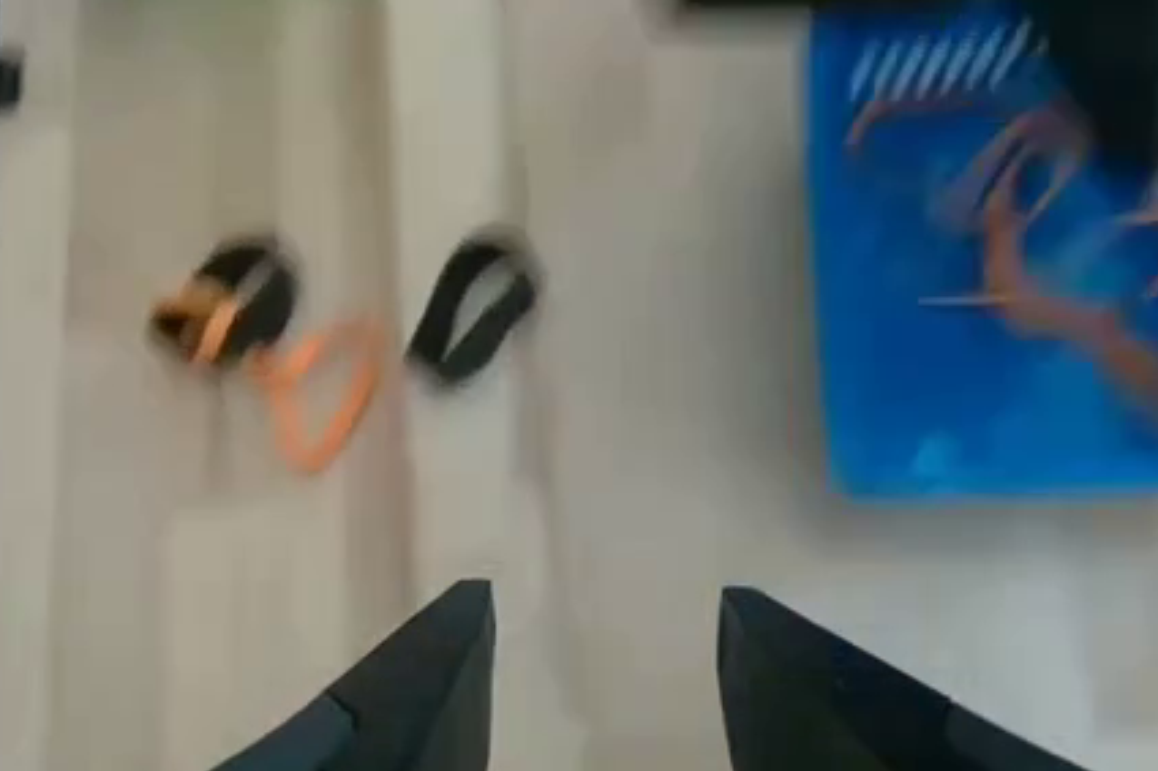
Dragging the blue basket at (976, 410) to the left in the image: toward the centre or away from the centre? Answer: Toward the centre
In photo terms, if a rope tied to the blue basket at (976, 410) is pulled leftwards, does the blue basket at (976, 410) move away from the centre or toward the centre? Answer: Toward the centre
